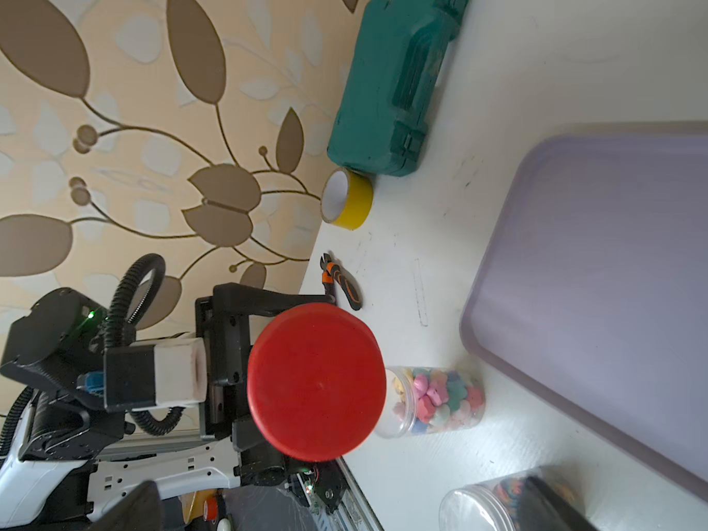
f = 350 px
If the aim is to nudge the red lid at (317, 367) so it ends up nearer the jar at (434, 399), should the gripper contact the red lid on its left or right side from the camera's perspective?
Left.

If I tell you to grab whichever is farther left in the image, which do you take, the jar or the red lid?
The red lid.

